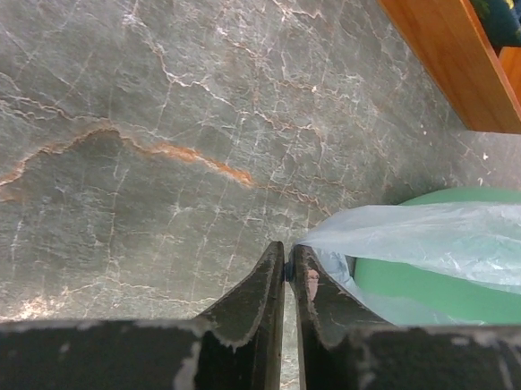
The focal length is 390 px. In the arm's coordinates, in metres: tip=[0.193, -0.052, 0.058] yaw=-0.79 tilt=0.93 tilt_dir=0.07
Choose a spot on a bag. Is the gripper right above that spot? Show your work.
Bag: at (504, 258)
Spot straight below the gripper: (217, 223)
Offset right in the picture ≈ 0.088 m
Offset up in the picture ≈ -0.012 m
Picture right, in the arm's axes = (cos(yaw), sin(yaw)) = (cos(-0.79), sin(-0.79)) = (0.704, -0.710)
Picture up, in the arm's axes = (-sin(yaw), cos(yaw)) = (0.710, 0.704)
Move = offset right × picture right + offset up × picture up = 0.088 × (0.704, -0.710) + (-0.012) × (0.710, 0.704) = (0.053, -0.071) m
Goal = tip + move = (0.193, -0.052) + (0.053, -0.071) = (0.246, -0.123) m
Distance to move = √(0.053² + (-0.071)²) = 0.089 m
Lined up (within 0.02 m)? 0.089 ≥ 0.02, so no
